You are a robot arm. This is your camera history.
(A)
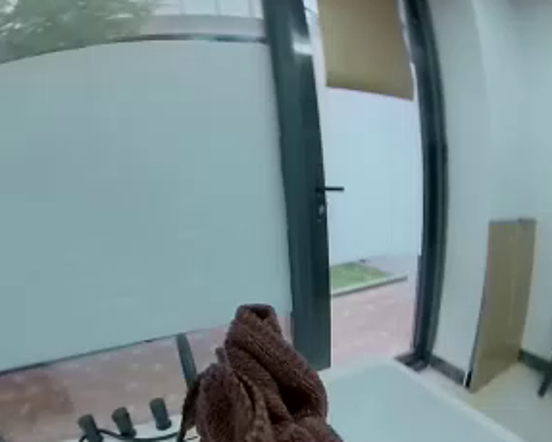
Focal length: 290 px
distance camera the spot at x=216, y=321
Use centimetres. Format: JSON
{"value_cm": 116.3}
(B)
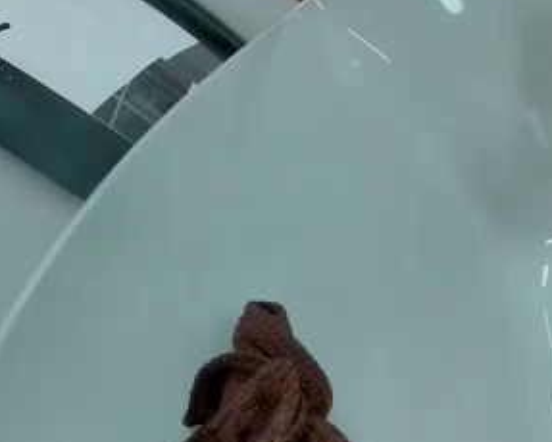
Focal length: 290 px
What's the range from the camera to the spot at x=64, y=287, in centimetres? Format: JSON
{"value_cm": 10.8}
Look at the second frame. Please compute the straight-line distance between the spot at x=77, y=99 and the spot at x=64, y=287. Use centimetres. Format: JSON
{"value_cm": 76.9}
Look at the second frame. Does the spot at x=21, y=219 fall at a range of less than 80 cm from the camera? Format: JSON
{"value": true}
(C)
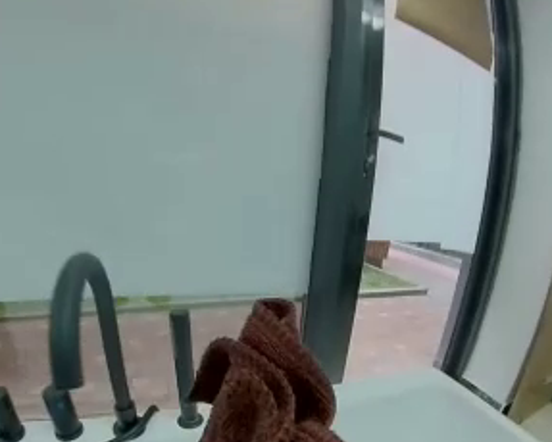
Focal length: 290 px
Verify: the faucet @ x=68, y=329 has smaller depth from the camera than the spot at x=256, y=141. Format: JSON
{"value": true}
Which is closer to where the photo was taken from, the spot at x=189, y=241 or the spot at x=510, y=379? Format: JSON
{"value": "spot at x=189, y=241"}
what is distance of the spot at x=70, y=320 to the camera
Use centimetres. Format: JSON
{"value_cm": 19.0}
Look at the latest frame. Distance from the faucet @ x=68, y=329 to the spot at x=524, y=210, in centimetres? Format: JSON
{"value_cm": 161.7}
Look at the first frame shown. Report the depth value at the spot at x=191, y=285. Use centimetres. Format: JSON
{"value_cm": 112.4}
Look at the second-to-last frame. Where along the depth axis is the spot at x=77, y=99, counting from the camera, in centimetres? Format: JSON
{"value_cm": 66.6}
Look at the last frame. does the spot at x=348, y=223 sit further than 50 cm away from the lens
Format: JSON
{"value": true}
